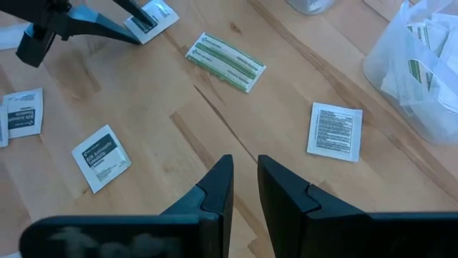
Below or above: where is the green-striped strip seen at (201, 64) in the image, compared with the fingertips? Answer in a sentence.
The green-striped strip seen at (201, 64) appears above the fingertips in the image.

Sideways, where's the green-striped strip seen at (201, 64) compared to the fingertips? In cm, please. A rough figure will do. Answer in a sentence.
To line the gripper up with the green-striped strip seen at (201, 64), it needs to move 4 cm left.

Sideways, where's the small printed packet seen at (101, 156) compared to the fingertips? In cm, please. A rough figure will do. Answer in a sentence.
To line the gripper up with the small printed packet seen at (101, 156), it needs to move 15 cm left.

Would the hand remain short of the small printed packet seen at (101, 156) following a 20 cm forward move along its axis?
No

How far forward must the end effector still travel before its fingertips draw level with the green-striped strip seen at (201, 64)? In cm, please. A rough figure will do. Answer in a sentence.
Looking down the gripper's axis, the fingertips are behind the green-striped strip seen at (201, 64) by 19 cm.

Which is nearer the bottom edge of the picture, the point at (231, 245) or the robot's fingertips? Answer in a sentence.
The point at (231, 245) is closer to the bottom edge than the robot's fingertips.

